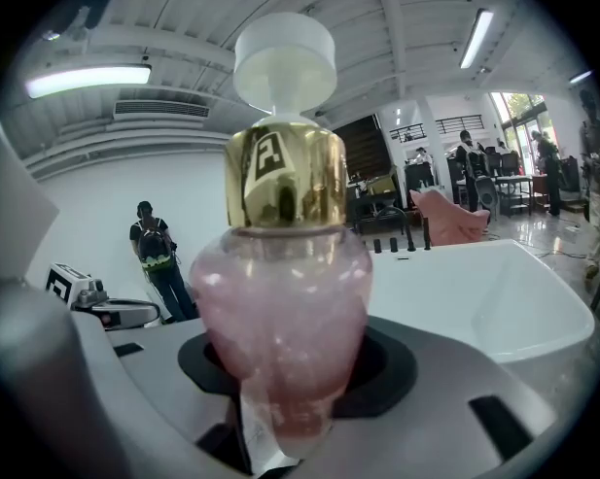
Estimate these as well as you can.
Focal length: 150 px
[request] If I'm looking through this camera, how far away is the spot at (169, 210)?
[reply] 181.5 cm
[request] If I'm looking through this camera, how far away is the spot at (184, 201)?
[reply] 199.6 cm
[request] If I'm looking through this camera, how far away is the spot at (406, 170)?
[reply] 264.2 cm
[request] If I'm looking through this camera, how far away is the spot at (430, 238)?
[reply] 126.7 cm
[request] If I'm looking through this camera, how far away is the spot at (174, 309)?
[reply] 136.4 cm
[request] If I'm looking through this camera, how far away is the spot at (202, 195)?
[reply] 224.8 cm
